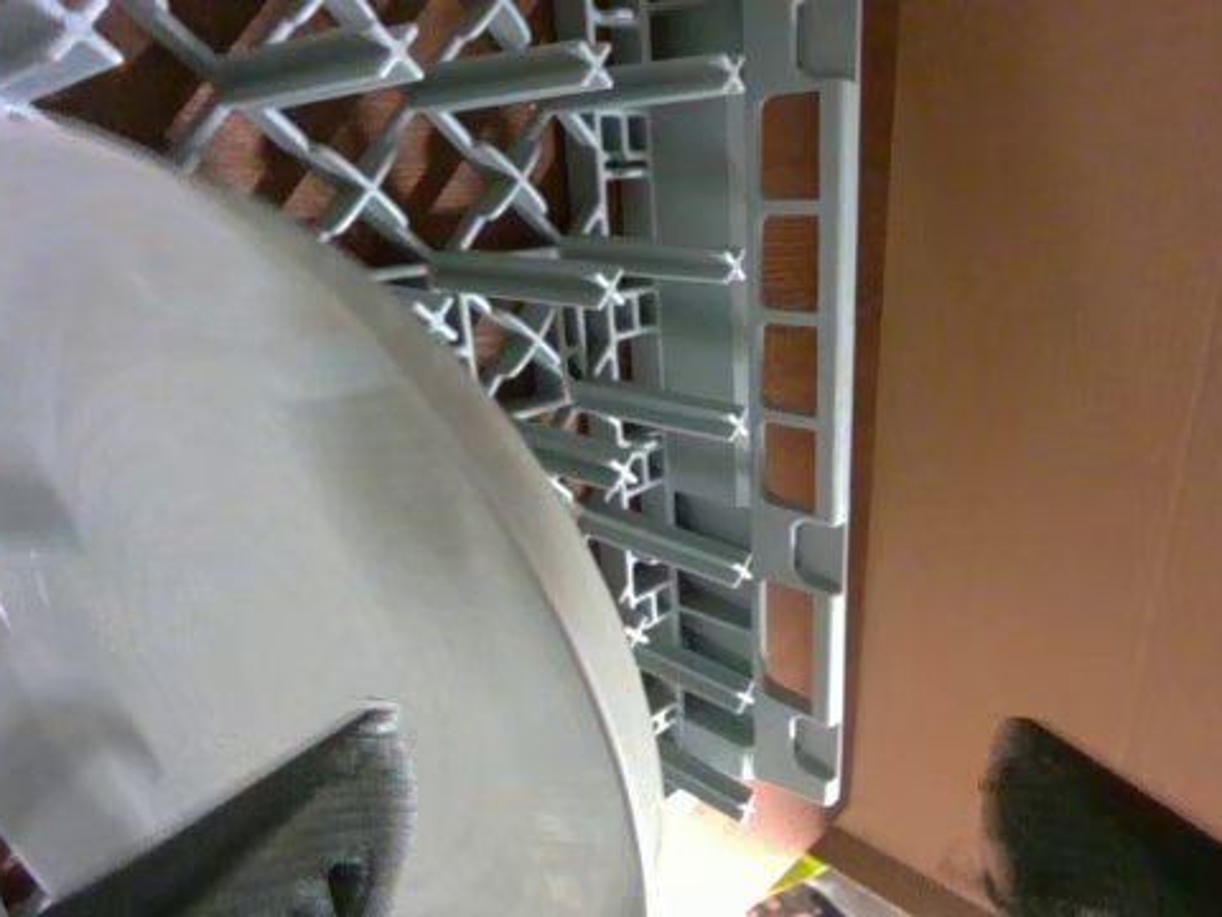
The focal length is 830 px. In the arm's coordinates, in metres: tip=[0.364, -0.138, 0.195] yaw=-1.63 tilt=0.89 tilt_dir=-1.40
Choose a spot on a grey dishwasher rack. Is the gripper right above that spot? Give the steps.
Grey dishwasher rack: pixel (808, 383)
Spot straight below the gripper: (129, 468)
Offset right in the picture ≈ 0.205 m
Offset up in the picture ≈ 0.005 m
Picture right, in the arm's axes = (cos(yaw), sin(yaw)) = (cos(-1.63), sin(-1.63)) = (-0.059, -0.998)
Picture up, in the arm's axes = (-sin(yaw), cos(yaw)) = (0.998, -0.059)
Move = offset right * picture right + offset up * picture up = 0.205 * (-0.059, -0.998) + 0.005 * (0.998, -0.059) = (-0.007, -0.205) m
New position = tip + move = (0.364, -0.138) + (-0.007, -0.205) = (0.357, -0.343) m
Length of the move = sqrt((-0.007)^2 + (-0.205)^2) = 0.205 m
Lined up (within 0.02 m)? 0.205 >= 0.02, so no
